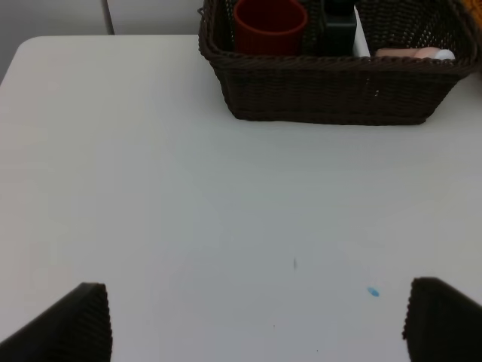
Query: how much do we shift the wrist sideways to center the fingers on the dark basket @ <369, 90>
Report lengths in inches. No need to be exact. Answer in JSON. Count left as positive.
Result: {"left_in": -5}
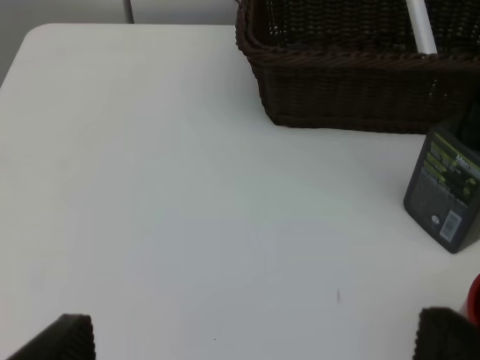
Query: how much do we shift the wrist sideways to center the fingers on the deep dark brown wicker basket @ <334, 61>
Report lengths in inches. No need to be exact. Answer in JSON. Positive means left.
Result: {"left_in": -3}
